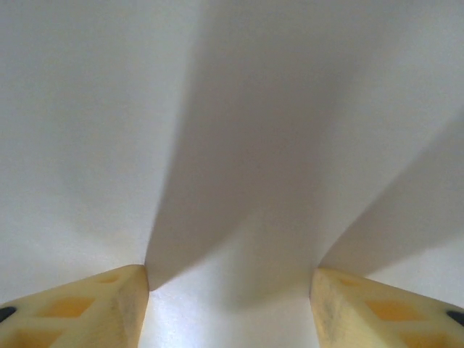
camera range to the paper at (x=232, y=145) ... 7.9 centimeters.
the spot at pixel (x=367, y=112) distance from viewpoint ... 7.5 centimeters.
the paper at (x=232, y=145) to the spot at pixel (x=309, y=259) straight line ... 4.4 centimeters.
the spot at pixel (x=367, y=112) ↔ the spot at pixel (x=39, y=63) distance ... 8.7 centimeters.
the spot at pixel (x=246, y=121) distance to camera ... 7.7 centimeters.
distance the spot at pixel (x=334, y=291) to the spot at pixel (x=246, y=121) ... 5.1 centimeters.
